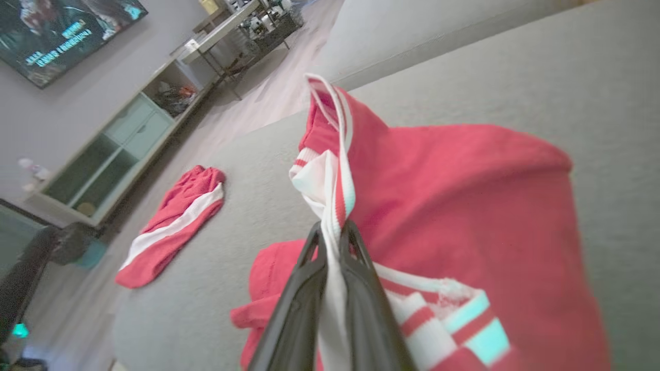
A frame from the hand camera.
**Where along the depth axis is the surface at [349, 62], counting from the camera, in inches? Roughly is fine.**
23 inches

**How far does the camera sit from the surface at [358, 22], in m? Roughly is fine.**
0.65 meters

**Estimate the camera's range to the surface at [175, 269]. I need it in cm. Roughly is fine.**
39 centimeters

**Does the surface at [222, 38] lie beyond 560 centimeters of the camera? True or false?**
false

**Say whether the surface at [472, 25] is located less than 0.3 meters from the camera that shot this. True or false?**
false

